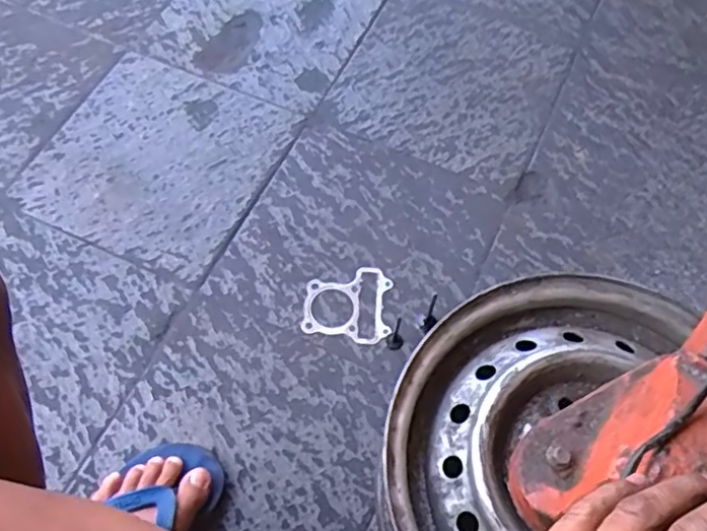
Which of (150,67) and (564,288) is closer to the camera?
(564,288)

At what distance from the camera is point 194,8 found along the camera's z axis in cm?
98.6

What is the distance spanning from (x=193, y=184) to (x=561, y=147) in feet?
1.610

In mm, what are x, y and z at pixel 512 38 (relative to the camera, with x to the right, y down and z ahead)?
(235, -334, 974)

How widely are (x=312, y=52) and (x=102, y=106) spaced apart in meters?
0.303

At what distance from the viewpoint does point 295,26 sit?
967 mm

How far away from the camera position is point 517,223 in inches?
32.21

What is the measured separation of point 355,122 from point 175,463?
0.504 metres

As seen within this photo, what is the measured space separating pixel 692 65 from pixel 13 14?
3.269ft

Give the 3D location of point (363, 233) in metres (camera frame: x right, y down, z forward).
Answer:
(0.012, -0.040, 0.807)

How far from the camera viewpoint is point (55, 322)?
2.429 ft

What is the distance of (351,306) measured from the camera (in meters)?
0.757

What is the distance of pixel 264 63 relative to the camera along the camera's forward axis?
93.6cm

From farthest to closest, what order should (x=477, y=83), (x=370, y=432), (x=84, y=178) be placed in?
(x=477, y=83) > (x=84, y=178) > (x=370, y=432)

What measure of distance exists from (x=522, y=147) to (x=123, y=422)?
1.993ft

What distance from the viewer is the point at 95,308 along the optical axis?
0.750 metres

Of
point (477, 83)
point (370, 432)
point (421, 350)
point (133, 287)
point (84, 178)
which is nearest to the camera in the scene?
point (421, 350)

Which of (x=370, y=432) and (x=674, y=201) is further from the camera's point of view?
(x=674, y=201)

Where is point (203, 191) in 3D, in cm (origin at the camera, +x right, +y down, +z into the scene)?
(-19.3, -9.4, 83.3)

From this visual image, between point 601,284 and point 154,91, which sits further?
point 154,91

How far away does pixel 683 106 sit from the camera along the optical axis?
915 mm

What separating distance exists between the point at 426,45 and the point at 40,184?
571 mm

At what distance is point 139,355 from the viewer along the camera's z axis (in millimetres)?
720
